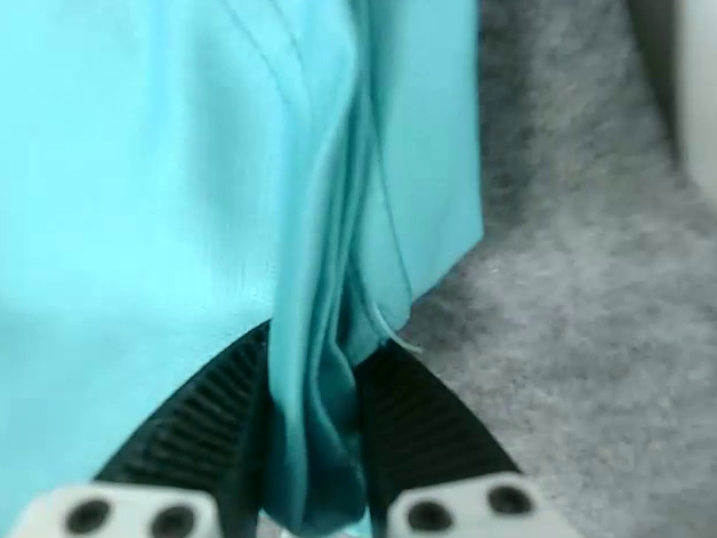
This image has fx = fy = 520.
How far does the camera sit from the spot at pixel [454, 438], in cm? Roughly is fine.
9

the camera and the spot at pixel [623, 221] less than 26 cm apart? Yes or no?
Yes

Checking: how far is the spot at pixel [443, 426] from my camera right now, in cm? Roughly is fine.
9

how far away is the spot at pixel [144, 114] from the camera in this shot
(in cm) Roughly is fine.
11

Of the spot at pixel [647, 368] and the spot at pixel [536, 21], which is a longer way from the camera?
spot at pixel [647, 368]

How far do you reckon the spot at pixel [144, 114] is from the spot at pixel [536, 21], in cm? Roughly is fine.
8

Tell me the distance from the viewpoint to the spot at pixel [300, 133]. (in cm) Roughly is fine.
11

